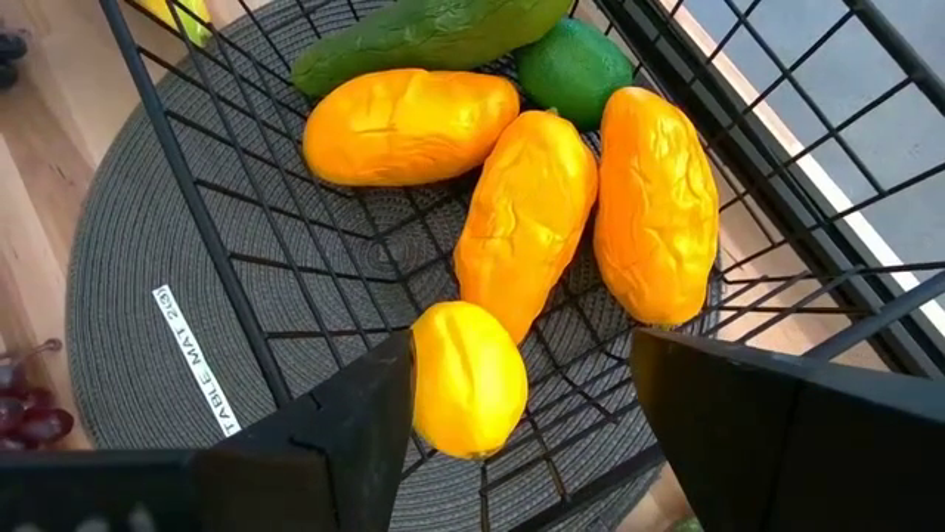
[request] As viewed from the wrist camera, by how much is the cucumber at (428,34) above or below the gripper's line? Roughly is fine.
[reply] That's 8 cm up, gripper frame.
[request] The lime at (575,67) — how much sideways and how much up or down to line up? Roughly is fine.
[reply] About 4 cm to the right and 7 cm up.
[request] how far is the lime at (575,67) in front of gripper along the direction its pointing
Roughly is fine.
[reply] I'd say 17 cm.
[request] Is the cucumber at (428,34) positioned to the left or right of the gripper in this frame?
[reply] Pretty sure it's left.
